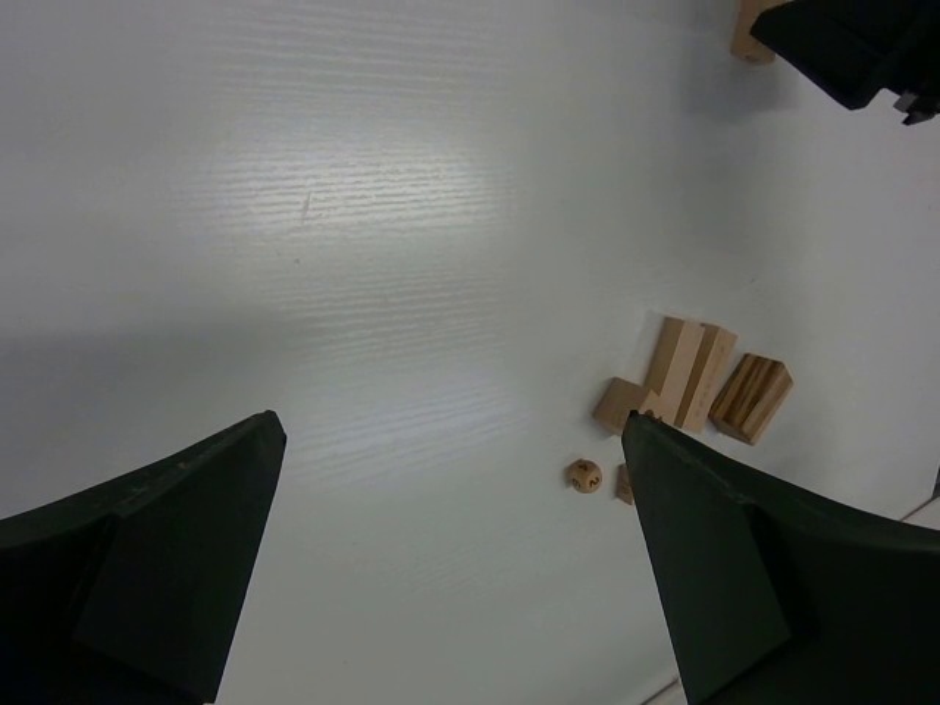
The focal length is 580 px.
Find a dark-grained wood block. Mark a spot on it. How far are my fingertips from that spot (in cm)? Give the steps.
Where the fingertips would meet: pixel (449, 425), depth: about 14.9 cm
Dark-grained wood block: pixel (758, 385), depth: about 41.8 cm
Ahead = object depth - fingertip depth = 41.8 - 14.9 = 26.9 cm
Right of the fingertips: about 21.3 cm
Down from the fingertips: about 0.5 cm
Distance = sqrt(ahead^2 + right^2 + down^2) = sqrt(26.9^2 + 21.3^2 + 0.5^2) = 34.3 cm
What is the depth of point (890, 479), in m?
0.67
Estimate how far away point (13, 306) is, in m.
0.19
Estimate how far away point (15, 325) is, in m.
0.19
